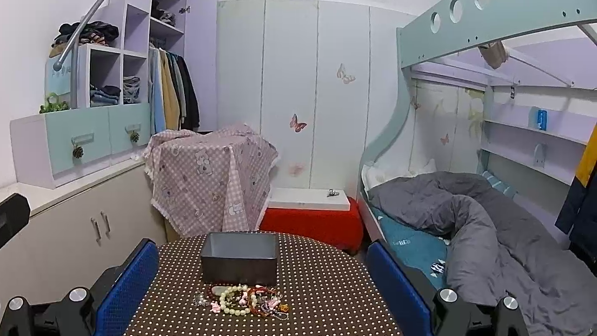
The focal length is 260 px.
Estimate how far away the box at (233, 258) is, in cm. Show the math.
Actual size ≈ 13.9 cm
Edge pixels: (200, 257), (277, 260)
Size in the image = √((277 - 200)² + (260 - 257)²) = 77 px
Depth = focal length · actual size / size in the image = 260 · 13.9 / 77 = 46.9 cm
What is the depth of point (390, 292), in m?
0.086
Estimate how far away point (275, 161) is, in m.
1.837
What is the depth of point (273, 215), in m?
1.660
